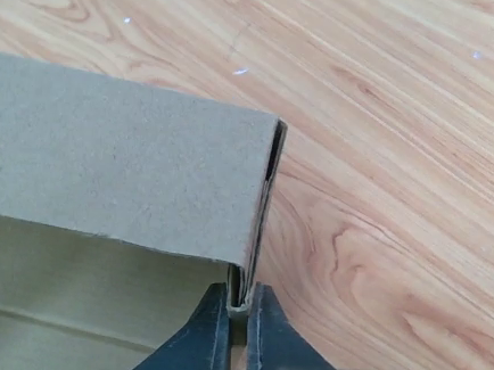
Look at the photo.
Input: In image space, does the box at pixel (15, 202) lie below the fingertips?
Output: no
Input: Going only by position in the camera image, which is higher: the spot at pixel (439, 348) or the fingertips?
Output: the fingertips
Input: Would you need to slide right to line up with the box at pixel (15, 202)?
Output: no
